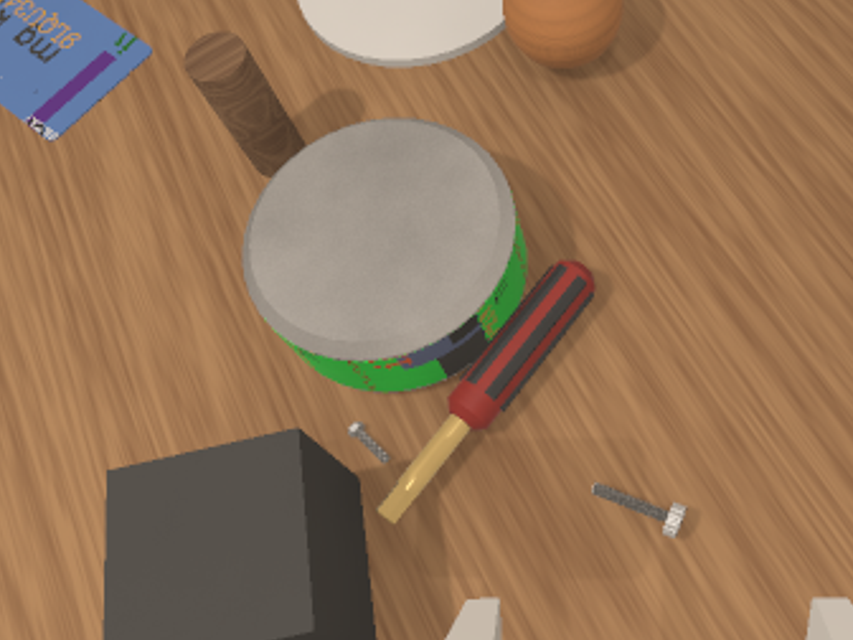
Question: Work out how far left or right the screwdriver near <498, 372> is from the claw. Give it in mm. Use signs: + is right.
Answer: -32

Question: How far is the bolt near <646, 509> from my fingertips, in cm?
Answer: 14.0

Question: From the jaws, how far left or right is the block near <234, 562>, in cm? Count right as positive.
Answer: -9.1

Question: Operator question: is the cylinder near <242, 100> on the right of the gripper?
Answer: No.

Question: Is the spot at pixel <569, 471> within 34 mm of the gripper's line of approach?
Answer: No.

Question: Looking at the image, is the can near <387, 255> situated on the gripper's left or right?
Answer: left

